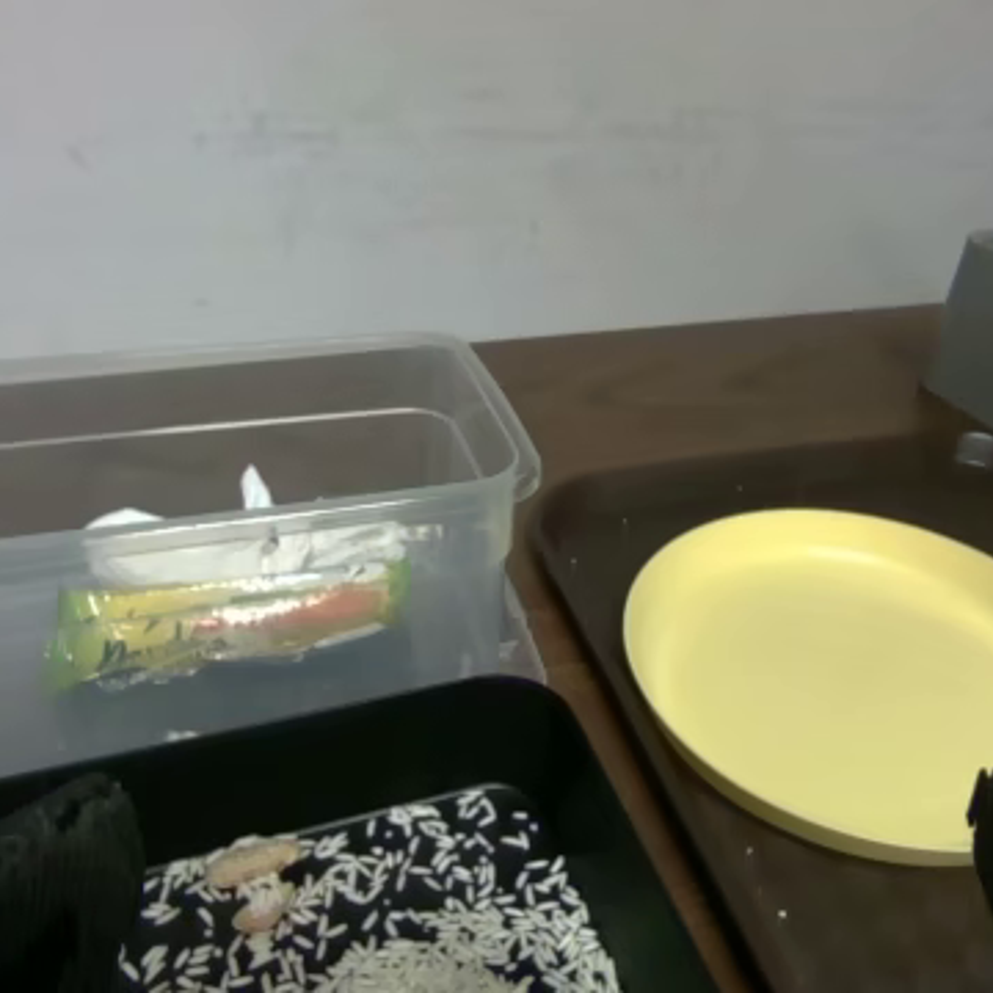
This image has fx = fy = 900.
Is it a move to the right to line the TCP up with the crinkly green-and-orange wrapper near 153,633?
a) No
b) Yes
a
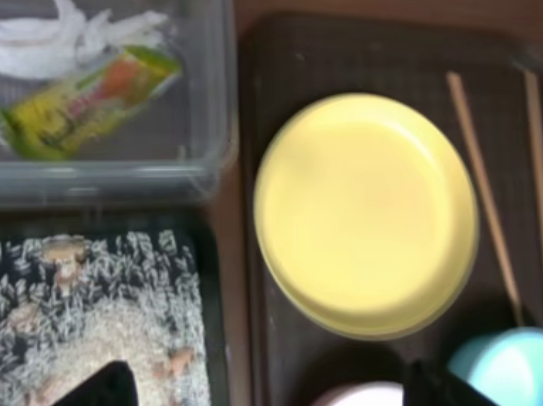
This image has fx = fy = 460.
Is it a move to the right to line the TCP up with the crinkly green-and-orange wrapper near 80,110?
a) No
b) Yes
a
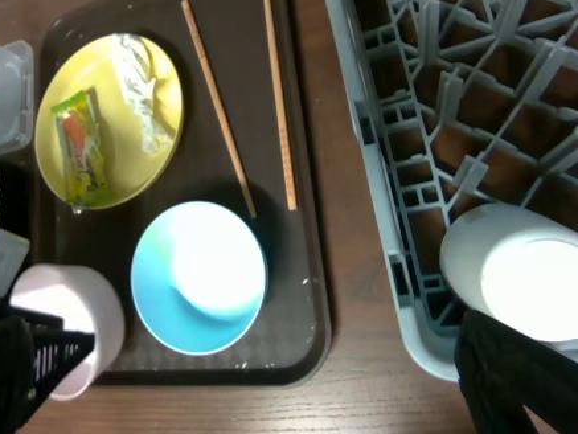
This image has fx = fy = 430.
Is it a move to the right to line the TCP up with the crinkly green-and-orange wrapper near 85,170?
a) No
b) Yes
a
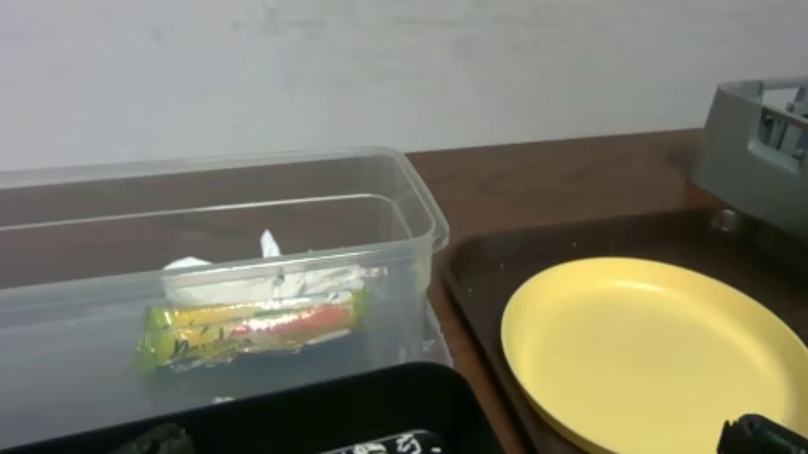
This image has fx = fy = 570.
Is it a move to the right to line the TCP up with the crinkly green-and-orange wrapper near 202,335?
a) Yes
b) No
b
